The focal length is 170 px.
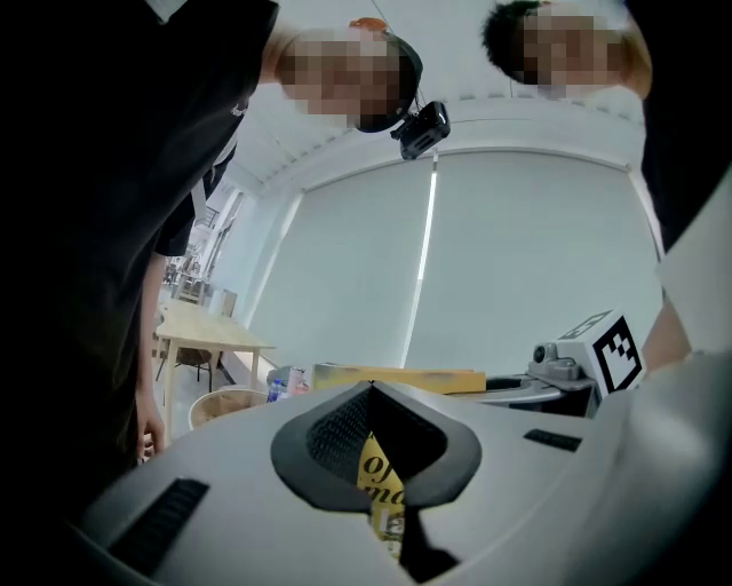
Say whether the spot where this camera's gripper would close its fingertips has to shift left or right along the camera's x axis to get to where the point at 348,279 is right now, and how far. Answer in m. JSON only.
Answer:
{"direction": "left", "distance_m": 0.159}

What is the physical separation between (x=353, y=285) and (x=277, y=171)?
7.908 feet

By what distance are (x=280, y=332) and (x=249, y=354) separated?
1.823 ft

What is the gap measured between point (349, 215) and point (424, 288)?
0.997 meters

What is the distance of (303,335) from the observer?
1.408 meters

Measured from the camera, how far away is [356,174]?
162.8 cm

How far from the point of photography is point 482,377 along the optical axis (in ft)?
0.467

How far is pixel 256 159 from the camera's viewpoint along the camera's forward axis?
75.32 inches

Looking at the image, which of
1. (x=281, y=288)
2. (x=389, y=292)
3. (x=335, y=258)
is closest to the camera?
(x=389, y=292)

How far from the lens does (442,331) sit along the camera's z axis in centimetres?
88.3

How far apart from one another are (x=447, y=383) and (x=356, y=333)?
3.464 ft

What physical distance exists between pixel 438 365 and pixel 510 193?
45.66 inches

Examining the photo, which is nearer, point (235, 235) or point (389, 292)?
point (389, 292)

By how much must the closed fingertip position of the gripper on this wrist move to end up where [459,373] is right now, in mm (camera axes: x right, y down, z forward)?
(81, 23, 39)

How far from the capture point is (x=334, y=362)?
1.202 metres

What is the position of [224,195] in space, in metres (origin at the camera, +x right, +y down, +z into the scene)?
(-5.368, -3.777, 4.838)

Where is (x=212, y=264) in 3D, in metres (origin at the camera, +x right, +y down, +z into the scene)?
(-4.734, -0.936, 4.172)

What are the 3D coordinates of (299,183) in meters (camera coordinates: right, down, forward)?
(-0.923, -1.504, 1.994)

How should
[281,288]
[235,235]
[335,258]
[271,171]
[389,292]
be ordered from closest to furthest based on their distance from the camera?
[389,292]
[335,258]
[281,288]
[271,171]
[235,235]

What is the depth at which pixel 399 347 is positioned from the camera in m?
1.011

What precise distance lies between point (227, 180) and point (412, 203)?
2972mm

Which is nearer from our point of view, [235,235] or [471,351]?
[471,351]

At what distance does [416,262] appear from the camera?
1.081 metres

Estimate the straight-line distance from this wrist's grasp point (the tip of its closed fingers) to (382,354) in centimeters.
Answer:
99.4

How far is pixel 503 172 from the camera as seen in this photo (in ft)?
2.843

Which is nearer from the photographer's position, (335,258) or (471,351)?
(471,351)

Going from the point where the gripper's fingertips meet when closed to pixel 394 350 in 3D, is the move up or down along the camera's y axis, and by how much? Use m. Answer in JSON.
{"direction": "down", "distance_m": 0.284}
